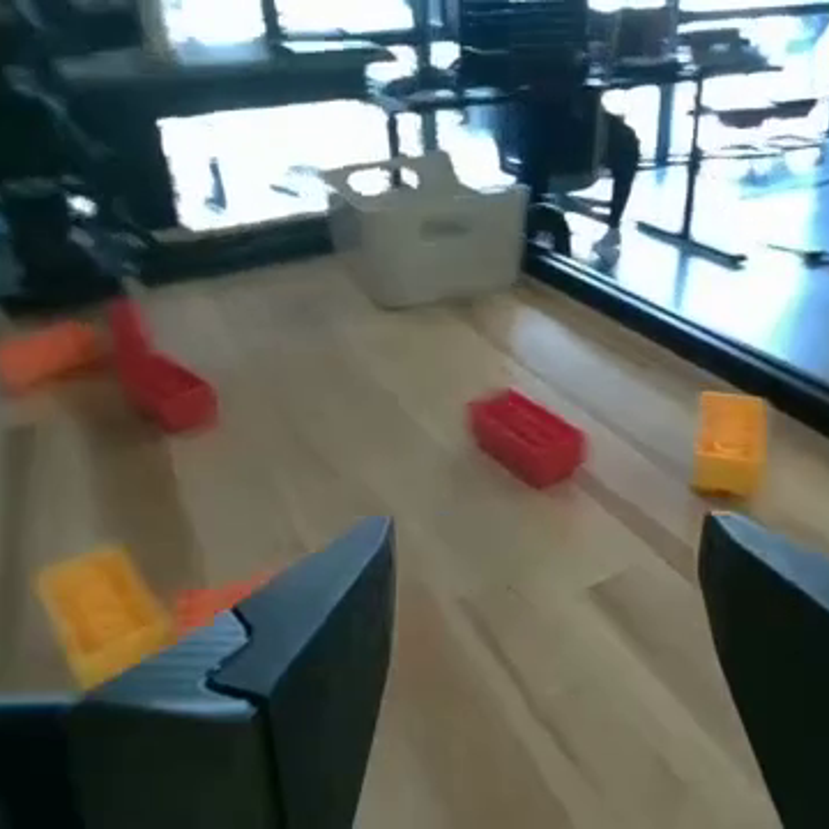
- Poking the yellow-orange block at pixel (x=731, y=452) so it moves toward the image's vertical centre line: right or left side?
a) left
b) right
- b
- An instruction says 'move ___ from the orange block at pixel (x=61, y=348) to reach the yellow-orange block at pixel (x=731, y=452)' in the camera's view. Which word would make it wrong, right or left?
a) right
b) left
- b
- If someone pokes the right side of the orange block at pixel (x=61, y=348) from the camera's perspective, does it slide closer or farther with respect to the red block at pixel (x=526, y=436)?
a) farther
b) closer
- a
